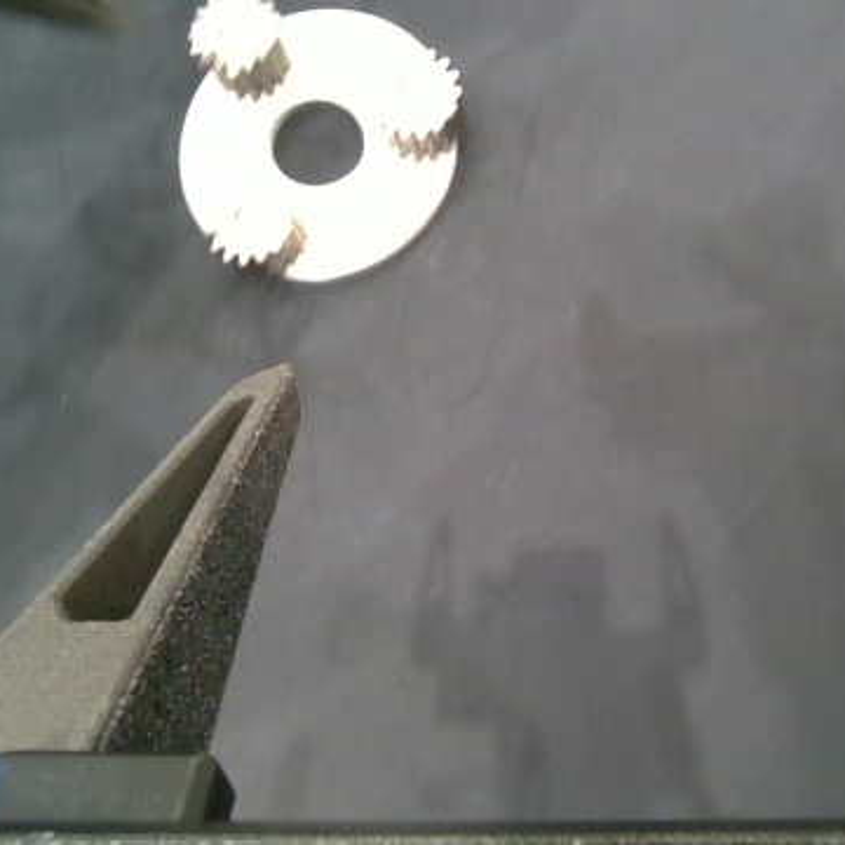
(1) check: width of the gear at 423,104 < 57 millimetres? Yes or no?
Solution: Yes
(2) How long is it, the gear at 423,104?
Solution: 52 millimetres, roughly.
(3) Say the depth of the gear at 423,104.
Solution: Roughly 364 millimetres.
